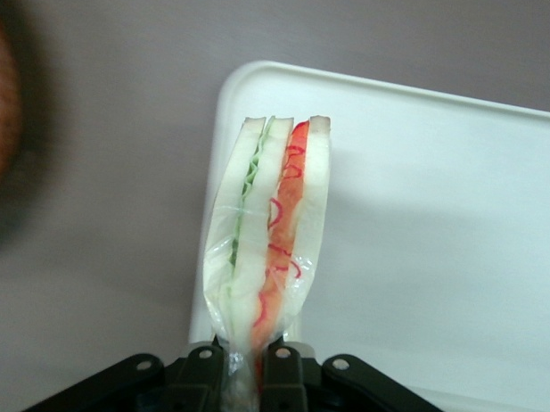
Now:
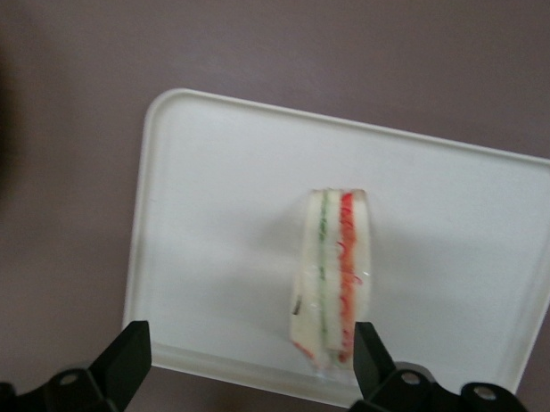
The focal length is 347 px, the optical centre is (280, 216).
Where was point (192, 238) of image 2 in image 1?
hidden
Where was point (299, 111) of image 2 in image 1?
[405, 86]
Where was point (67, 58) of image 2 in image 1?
[123, 27]
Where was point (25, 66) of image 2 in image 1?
[73, 38]
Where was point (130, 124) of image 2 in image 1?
[199, 105]
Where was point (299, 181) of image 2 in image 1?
[397, 169]
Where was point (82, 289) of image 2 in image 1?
[143, 295]
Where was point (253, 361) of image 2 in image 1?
hidden
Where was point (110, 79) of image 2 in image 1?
[174, 52]
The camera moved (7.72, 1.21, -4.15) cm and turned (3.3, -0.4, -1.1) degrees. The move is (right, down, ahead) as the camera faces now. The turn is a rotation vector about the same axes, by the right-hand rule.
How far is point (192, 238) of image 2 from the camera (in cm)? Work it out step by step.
Same point in image 1: hidden, so can't triangulate
Depth by eye ~ 32.8 cm
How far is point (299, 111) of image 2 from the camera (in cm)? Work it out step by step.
Same point in image 1: (405, 86)
Lens distortion: small
Without the rotation = (405, 86) rotated by (-3.3, 0.4, 1.1) degrees = (408, 110)
Disparity in x = 408 - 299 = 109 px
Pixels from centre = 408 - 280 = 128 px
Depth = (focal length * move right - pixels from centre * move ahead) / disparity = (347 * 7.72 - 128 * (-4.15)) / 109 = (2678.84 - (-531.2)) / 109 = 3210.04 / 109 = 29.4 cm
